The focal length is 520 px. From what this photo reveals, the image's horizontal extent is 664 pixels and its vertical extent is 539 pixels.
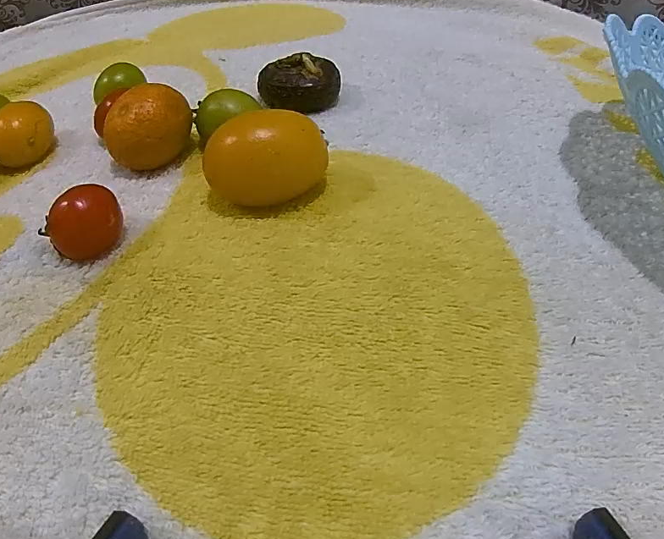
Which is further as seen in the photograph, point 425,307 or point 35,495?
point 425,307

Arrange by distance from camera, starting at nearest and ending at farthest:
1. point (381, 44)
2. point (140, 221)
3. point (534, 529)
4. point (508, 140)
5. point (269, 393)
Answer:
point (534, 529)
point (269, 393)
point (140, 221)
point (508, 140)
point (381, 44)

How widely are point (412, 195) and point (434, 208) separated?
1.1cm

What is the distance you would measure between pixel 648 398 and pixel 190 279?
139 millimetres

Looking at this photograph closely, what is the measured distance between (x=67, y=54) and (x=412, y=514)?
392mm

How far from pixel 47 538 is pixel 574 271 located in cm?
16.8

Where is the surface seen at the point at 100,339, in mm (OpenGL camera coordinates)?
(-70, -19, -145)

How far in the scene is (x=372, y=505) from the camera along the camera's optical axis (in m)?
0.10

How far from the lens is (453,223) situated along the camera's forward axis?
6.80 inches

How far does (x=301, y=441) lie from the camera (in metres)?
0.12

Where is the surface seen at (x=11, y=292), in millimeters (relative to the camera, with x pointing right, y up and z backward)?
(-116, -3, -164)

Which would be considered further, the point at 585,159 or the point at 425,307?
the point at 585,159

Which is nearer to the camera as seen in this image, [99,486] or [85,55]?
[99,486]

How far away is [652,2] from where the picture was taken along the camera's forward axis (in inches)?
16.00

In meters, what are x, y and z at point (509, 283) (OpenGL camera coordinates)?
(0.053, -0.003, -0.151)

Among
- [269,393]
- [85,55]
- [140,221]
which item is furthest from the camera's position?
[85,55]

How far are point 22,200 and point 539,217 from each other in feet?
0.71

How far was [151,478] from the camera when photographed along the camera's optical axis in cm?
11.2

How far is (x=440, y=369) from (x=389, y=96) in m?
0.16

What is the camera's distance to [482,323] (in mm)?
140

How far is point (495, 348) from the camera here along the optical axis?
0.438ft

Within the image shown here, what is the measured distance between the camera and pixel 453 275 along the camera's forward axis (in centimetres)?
15.5

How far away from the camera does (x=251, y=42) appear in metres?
0.32
